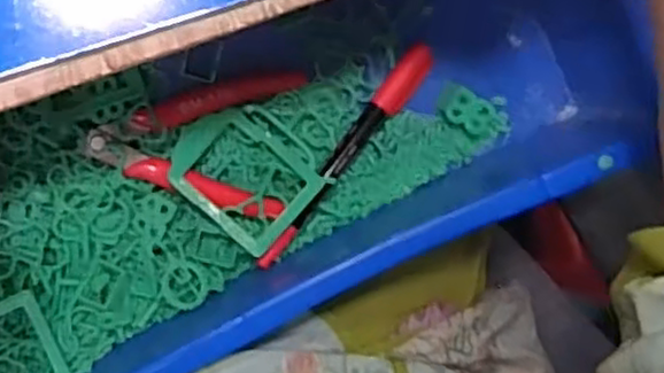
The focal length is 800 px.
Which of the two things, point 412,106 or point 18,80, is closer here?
point 18,80

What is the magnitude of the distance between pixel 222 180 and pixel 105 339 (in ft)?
0.335

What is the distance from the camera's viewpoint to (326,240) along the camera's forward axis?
42.9 cm

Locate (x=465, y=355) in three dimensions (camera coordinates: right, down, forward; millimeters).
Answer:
(72, 94, 472)

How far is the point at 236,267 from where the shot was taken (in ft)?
1.365

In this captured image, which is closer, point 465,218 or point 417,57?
point 465,218

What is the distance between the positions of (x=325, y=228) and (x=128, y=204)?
10.4 centimetres

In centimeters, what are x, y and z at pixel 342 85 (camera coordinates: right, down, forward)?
(0.5, -5.2, 41.6)

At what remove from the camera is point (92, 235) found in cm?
39.5

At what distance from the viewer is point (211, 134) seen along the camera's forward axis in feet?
1.315

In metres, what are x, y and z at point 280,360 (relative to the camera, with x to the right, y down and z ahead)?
(-0.026, 0.083, 0.388)

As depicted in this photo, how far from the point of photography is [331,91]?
41.5 centimetres

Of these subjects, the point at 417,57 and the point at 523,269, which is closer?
the point at 417,57

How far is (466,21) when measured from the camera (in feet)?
1.402

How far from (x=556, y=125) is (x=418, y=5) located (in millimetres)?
100

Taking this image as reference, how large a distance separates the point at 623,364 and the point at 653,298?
0.029m

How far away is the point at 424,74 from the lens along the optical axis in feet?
1.390

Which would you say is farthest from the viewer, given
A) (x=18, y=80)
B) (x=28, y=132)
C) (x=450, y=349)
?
(x=450, y=349)

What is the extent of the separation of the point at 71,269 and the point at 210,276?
2.81 inches

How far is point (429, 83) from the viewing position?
0.431 meters

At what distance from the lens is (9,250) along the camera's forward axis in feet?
1.233

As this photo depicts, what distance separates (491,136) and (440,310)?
0.106m

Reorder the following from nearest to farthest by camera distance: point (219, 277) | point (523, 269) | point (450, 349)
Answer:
point (219, 277) < point (450, 349) < point (523, 269)
